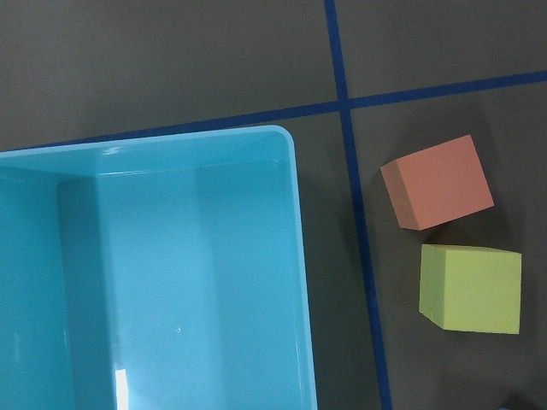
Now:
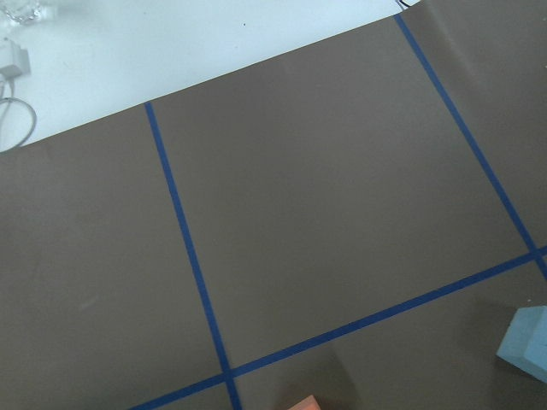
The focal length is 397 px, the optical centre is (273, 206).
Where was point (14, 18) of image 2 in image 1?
out of view
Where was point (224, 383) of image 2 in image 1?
[338, 113]
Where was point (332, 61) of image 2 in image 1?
out of view
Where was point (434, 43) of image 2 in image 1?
out of view
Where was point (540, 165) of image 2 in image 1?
out of view
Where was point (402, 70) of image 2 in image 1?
out of view
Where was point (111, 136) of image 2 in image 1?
out of view
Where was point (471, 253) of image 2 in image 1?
out of view
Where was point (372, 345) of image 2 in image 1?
[527, 106]
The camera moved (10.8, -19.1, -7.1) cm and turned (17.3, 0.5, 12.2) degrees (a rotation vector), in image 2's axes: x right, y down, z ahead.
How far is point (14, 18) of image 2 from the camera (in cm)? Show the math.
Match in image 1: out of view, so can't triangulate
Estimated depth ≈ 64.9 cm
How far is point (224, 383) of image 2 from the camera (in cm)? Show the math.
Match in image 1: (338, 113)
Lens distortion: small
Without the rotation = (338, 113) rotated by (-17.3, -0.5, -12.2) degrees = (325, 223)
Parallax in y = 223 − 383 = -160 px
Pixels from centre = 223 − 206 = 17 px
Depth = (focal length × move down − pixels from centre × move ahead) ÷ parallax = (397 × (-19.1) − 17 × (-7.1)) ÷ (-160) = (-7582.7 − (-120.7)) ÷ (-160) = -7462 ÷ (-160) = 46.6 cm
